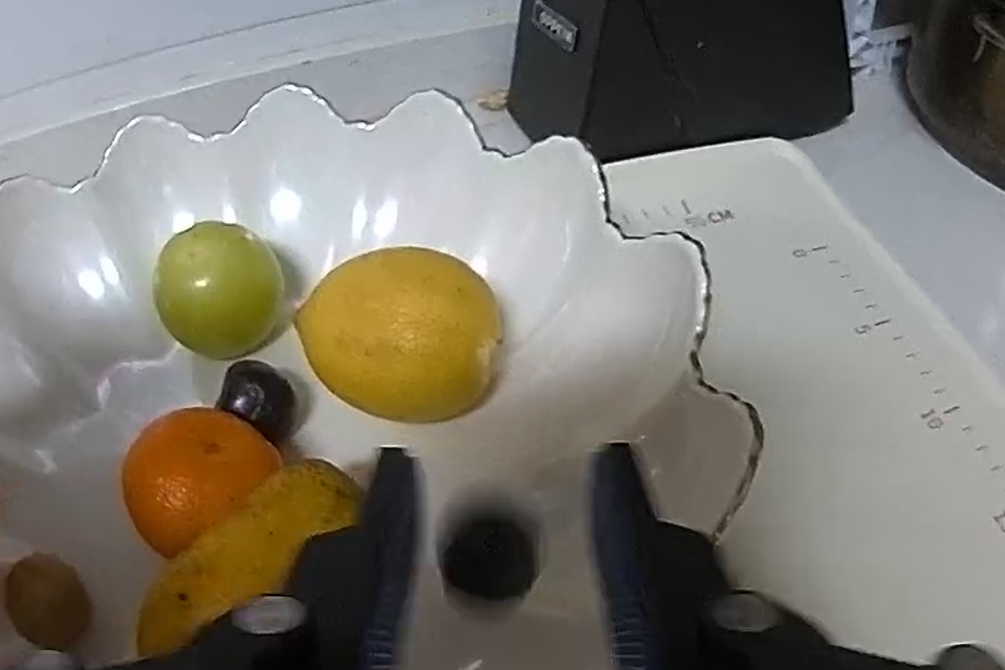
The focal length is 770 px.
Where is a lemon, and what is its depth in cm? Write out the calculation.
Location: (404, 333)
Edge pixels: (298, 335), (501, 335)
Size in the image = 501 − 298 = 203 px
True size ≈ 6.2 cm
Distance = focal length × true size ÷ size in the image = 770 × 6.2 ÷ 203 = 23.5 cm
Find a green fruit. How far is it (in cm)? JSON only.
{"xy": [217, 282], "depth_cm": 25.0}
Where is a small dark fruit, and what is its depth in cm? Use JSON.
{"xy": [258, 396], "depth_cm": 23.1}
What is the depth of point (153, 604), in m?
0.158
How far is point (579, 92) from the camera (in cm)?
32.8
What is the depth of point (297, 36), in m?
0.387
